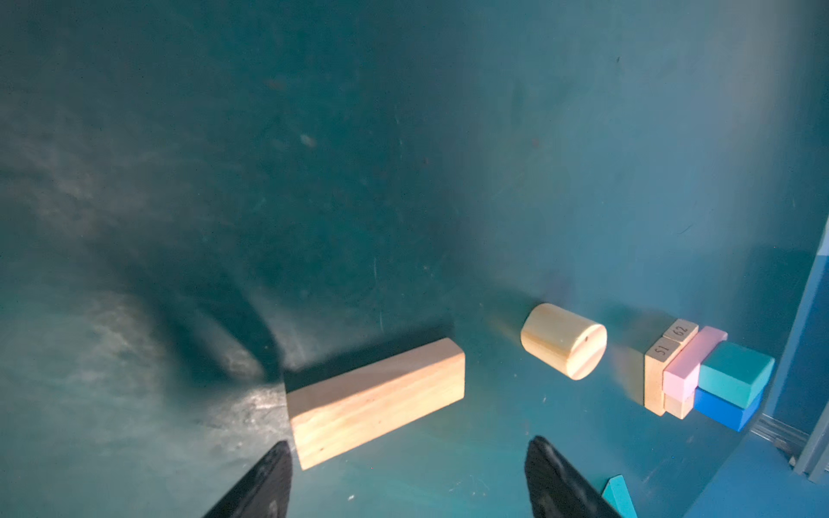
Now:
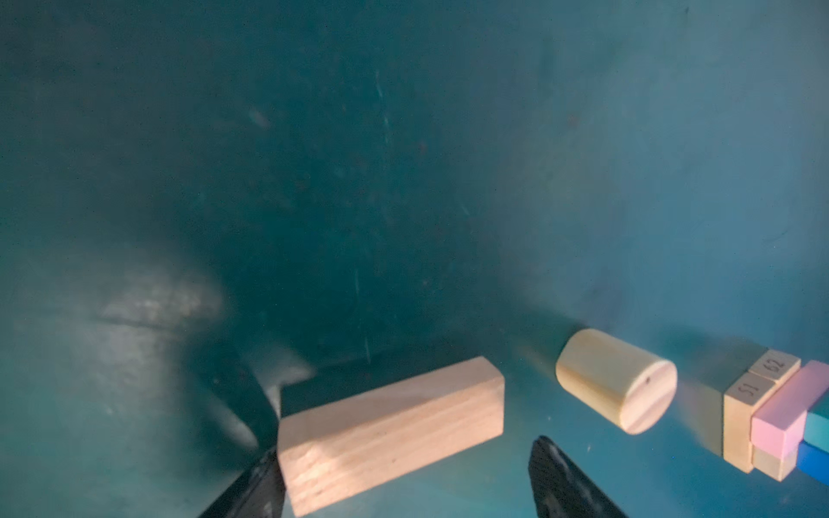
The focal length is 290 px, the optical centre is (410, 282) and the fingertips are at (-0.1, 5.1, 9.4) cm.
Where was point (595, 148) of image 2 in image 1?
[552, 163]
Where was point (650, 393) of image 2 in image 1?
[588, 348]
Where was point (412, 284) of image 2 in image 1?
[416, 269]
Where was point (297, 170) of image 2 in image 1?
[334, 179]
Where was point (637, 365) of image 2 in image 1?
[579, 328]
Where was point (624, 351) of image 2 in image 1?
[571, 319]
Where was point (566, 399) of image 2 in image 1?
[527, 358]
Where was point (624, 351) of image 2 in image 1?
[570, 319]
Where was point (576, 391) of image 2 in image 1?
[535, 350]
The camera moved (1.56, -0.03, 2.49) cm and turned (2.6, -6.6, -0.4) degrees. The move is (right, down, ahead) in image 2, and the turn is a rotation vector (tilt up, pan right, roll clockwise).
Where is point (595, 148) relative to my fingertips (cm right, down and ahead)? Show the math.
Match in image 1: (552, 163)
Lens distortion: small
Corrected for the turn = (552, 163) rotated by (-2.6, 6.6, 0.4) degrees = (594, 172)
Parallax in y = 172 - 148 = 24 px
Pixels from centre = 172 - 282 = -110 px
Depth = (focal length * move down - pixels from centre * move ahead) / parallax = (290 * (-0.03) - (-110) * 2.49) / 24 = (-8.7 - (-273.9)) / 24 = 265.2 / 24 = 11.0 cm
Right of the camera ~ 7.1 cm
Down from the camera ~ -4.8 cm
Offset = (right, down, depth) - fingertips = (7.1, -4.8, 11.0) - (-0.1, 5.1, 9.4) = (7.2, -9.9, 1.6) cm
Would the fingertips close on that exact spot? no
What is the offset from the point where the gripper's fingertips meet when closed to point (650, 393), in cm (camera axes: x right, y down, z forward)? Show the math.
Match in image 1: (588, 348)
Lens distortion: small
Corrected for the turn = (588, 348) rotated by (-2.6, 6.6, 0.4) degrees = (640, 370)
Parallax in y = 370 - 393 = -23 px
Pixels from centre = 370 - 282 = 88 px
Depth = (focal length * move down - pixels from centre * move ahead) / parallax = (290 * (-0.03) - 88 * 2.49) / (-23) = (-8.7 - 219.12) / (-23) = -227.82 / (-23) = 9.9 cm
Right of the camera ~ 8.2 cm
Down from the camera ~ 3.5 cm
Offset = (right, down, depth) - fingertips = (8.2, 3.5, 9.9) - (-0.1, 5.1, 9.4) = (8.3, -1.6, 0.5) cm
Would the fingertips close on that exact spot? no
